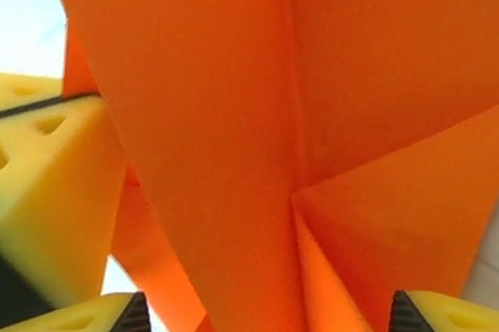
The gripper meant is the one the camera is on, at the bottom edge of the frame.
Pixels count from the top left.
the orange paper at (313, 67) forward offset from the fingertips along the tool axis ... 1.1 in
